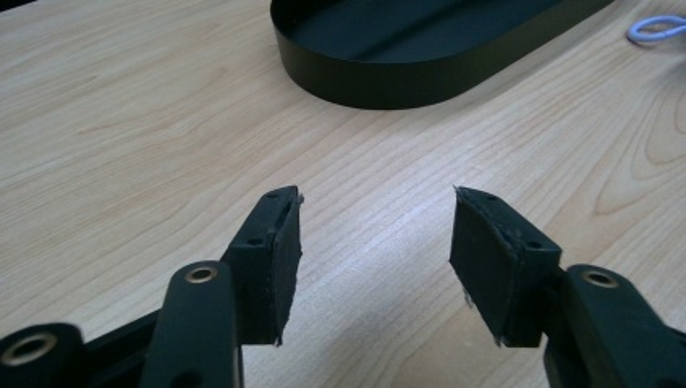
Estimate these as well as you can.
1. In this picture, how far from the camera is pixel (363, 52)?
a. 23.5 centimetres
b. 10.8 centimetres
a. 23.5 centimetres
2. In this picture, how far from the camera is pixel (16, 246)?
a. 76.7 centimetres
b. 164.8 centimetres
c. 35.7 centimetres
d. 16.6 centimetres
d. 16.6 centimetres
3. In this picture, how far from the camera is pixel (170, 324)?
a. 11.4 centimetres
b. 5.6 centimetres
b. 5.6 centimetres
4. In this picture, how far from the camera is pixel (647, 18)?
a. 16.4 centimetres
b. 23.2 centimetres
b. 23.2 centimetres
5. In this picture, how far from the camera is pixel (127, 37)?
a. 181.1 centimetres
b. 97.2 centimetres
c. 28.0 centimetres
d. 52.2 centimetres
c. 28.0 centimetres
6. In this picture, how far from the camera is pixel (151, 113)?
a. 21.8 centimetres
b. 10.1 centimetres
a. 21.8 centimetres
